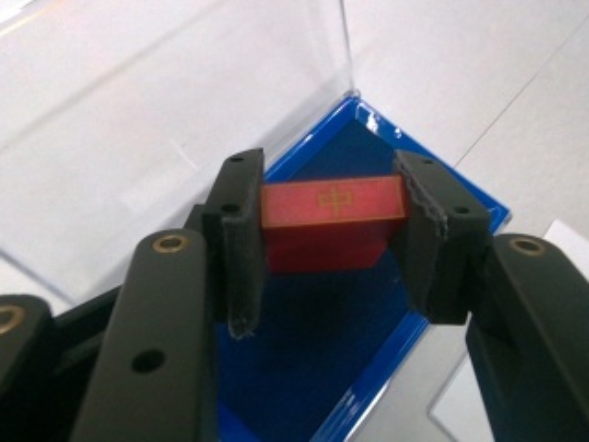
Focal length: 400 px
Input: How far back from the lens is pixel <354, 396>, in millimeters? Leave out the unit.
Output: 128
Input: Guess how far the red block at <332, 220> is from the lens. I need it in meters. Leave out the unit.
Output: 0.096
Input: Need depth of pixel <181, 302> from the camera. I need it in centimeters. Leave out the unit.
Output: 6.3
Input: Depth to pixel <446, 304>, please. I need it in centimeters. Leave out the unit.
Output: 8.7
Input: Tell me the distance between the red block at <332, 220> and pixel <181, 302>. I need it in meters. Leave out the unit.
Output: 0.045
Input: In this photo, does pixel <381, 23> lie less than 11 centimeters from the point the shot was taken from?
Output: No
